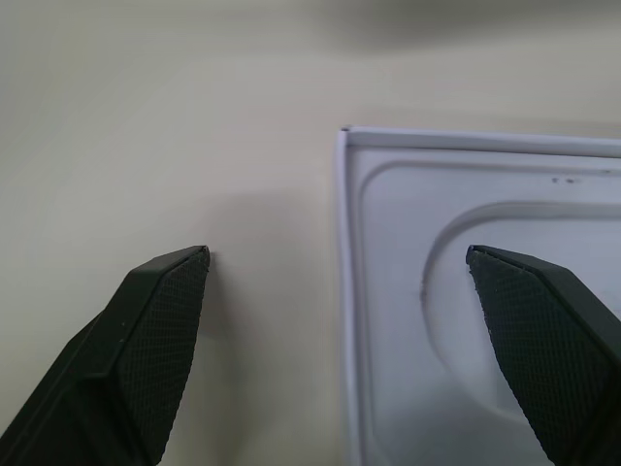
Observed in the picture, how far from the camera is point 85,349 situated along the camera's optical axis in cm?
5.9

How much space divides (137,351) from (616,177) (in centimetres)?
14.1

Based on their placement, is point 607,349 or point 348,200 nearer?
point 607,349

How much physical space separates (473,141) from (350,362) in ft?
0.245

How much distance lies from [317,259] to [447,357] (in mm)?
42

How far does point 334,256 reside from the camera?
104 millimetres

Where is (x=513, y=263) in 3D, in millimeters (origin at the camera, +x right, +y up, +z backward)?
(45, -7, -81)

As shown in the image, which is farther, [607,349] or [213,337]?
[213,337]

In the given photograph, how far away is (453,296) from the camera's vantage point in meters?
0.101

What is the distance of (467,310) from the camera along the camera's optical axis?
3.96 inches

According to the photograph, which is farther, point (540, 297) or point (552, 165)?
point (552, 165)

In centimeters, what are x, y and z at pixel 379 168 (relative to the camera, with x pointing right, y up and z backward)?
(2.1, 1.8, -10.7)

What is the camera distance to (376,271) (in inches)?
3.80

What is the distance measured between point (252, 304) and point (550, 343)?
6.6 cm

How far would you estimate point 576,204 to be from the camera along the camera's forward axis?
11.5cm

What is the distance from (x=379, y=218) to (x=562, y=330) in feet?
0.158

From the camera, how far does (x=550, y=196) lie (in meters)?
0.115

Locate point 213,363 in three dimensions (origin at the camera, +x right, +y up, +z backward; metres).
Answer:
(-0.022, -0.032, -0.093)

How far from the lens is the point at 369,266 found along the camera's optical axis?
0.096 metres

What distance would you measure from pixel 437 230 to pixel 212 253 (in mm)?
61

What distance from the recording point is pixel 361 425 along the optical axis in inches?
3.34
